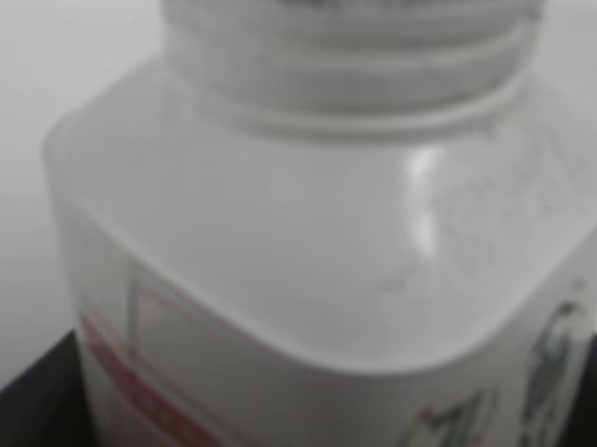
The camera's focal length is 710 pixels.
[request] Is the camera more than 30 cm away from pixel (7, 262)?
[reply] no
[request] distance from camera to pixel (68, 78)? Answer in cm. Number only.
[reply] 35.4
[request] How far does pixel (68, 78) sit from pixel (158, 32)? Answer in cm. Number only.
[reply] 6.6
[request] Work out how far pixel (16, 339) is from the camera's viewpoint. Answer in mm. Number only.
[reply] 230
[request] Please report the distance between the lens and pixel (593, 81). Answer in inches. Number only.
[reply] 14.4
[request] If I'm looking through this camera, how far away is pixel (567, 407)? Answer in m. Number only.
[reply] 0.103
